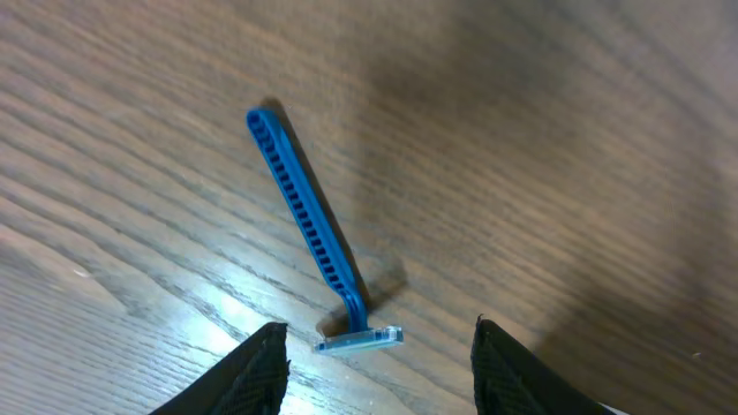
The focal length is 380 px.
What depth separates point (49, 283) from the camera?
0.545 ft

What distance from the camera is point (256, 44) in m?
0.161

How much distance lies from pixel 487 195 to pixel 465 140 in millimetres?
28

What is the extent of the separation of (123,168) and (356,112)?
105 millimetres

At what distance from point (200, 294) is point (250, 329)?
1.11 inches

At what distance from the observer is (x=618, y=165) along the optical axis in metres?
0.179

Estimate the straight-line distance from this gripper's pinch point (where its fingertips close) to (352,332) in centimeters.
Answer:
8.2

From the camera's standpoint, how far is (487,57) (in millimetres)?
169

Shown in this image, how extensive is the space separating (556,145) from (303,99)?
11.9cm

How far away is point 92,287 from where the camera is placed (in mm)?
168

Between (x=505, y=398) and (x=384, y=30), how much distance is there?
0.149 m

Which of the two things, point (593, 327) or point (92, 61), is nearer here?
point (92, 61)

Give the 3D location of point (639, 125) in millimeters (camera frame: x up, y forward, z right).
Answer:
(40, 177, 128)

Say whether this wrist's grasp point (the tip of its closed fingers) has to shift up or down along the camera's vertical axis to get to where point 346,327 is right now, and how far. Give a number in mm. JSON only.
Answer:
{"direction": "down", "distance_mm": 23}

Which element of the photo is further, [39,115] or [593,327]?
[593,327]

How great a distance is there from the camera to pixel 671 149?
0.180 meters

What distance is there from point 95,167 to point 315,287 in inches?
4.33

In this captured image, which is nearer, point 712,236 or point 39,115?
point 39,115

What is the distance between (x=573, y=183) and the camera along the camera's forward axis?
7.02 inches

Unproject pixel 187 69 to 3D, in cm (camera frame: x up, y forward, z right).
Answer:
(6.0, 16.0, -8.0)

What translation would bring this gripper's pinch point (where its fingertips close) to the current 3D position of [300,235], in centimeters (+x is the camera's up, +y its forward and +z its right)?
(2.1, 7.7, -3.2)

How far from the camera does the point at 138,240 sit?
16.7 cm

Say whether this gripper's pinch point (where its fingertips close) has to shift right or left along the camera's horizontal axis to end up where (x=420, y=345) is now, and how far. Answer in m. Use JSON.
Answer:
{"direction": "right", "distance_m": 0.024}

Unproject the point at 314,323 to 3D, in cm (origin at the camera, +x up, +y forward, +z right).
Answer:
(-5.5, 17.7, -2.7)

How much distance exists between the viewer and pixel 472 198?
17.6 centimetres
